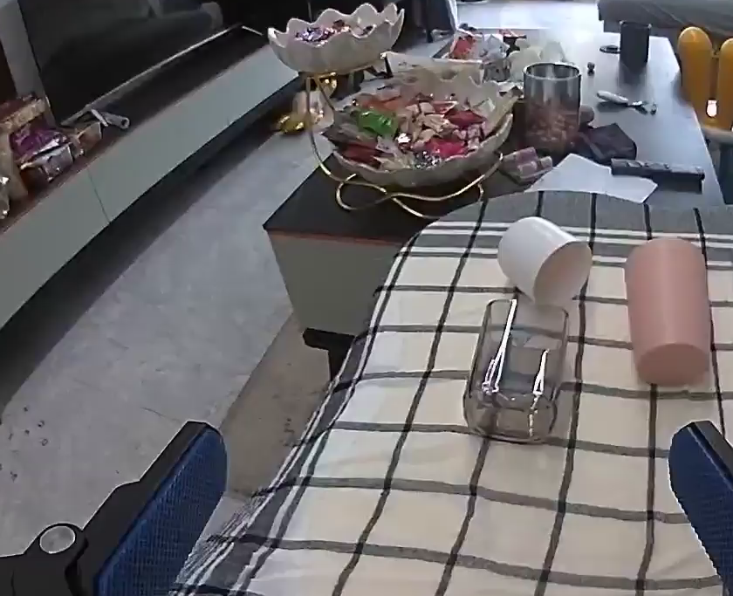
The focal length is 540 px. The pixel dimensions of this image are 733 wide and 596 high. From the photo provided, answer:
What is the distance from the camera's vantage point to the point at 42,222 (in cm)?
123.3

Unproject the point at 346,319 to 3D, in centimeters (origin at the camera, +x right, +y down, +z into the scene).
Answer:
(-3.3, 3.6, 88.9)

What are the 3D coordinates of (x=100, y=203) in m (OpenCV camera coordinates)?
(-0.788, -0.262, 1.420)

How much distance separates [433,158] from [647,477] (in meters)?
0.527

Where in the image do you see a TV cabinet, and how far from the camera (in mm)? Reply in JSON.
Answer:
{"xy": [104, 170], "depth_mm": 1405}

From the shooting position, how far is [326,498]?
1.174 ft

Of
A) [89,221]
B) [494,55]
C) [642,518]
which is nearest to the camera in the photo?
[642,518]

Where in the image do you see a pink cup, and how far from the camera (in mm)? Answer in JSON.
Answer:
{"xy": [665, 311], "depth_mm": 353}

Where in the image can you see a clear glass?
(517, 372)

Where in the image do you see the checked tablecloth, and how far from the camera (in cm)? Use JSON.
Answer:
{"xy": [454, 554], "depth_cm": 30.9}

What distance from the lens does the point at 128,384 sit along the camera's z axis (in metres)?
1.196

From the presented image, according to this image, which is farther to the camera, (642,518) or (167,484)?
(642,518)

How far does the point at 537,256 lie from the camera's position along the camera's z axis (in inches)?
16.64

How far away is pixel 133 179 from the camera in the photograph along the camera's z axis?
152.4 cm

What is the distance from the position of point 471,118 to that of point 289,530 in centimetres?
64.4

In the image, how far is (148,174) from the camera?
1585 mm

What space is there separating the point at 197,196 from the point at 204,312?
676 mm

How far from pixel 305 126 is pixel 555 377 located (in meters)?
2.009

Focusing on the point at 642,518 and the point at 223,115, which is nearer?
the point at 642,518

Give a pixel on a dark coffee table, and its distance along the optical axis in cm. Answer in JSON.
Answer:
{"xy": [662, 74], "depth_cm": 112.1}

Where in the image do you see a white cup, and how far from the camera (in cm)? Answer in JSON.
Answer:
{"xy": [544, 260], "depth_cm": 41.6}

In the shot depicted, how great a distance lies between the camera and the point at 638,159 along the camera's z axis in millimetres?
796

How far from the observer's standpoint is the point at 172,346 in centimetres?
127.1
